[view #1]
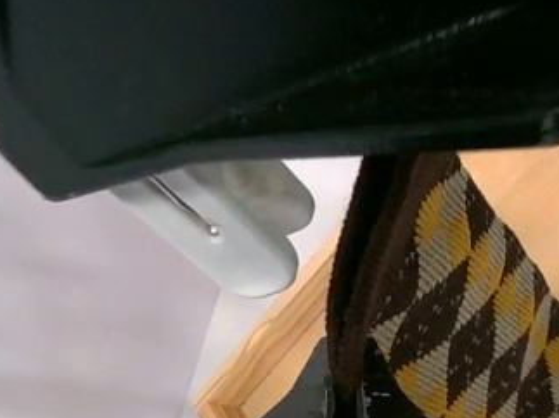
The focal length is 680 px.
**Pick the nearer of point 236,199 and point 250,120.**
point 250,120

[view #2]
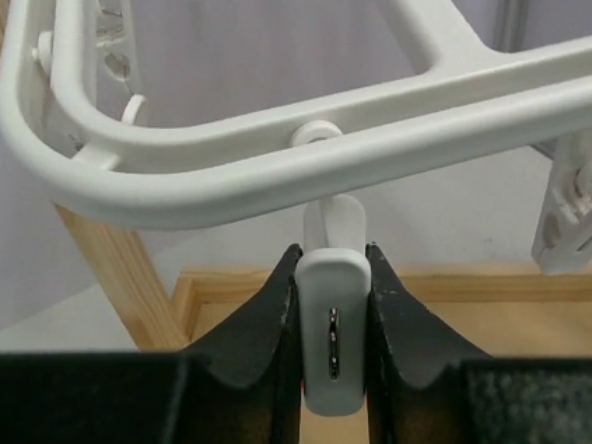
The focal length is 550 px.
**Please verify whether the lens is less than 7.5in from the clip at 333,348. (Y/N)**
Y

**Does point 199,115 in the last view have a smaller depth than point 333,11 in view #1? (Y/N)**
N

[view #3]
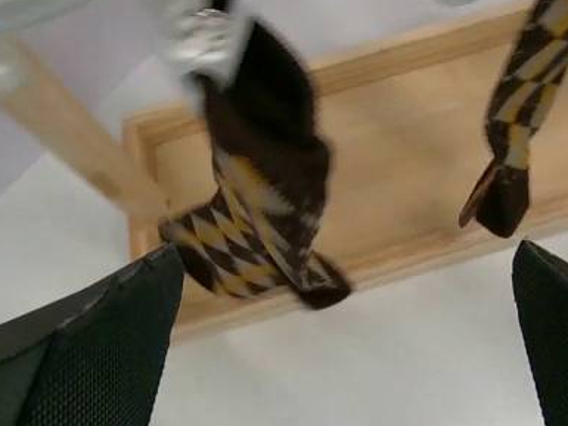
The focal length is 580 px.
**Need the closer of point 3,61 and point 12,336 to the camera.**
point 12,336

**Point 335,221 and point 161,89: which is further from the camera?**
point 161,89

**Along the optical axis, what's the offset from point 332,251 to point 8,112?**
-6.4in

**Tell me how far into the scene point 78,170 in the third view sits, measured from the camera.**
17.7in

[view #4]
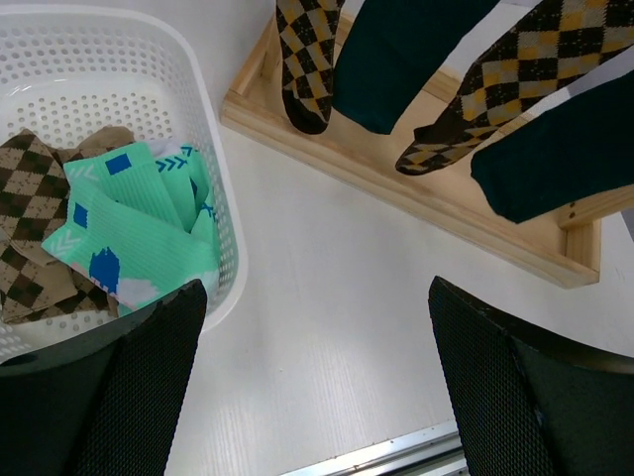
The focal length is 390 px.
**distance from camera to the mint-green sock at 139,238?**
13.6in

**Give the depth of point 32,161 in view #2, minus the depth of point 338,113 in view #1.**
1.2in

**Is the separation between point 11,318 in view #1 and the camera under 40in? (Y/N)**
Y

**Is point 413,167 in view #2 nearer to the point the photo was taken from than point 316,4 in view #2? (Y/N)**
Y

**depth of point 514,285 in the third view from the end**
22.8in

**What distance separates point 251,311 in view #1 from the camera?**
28.1in

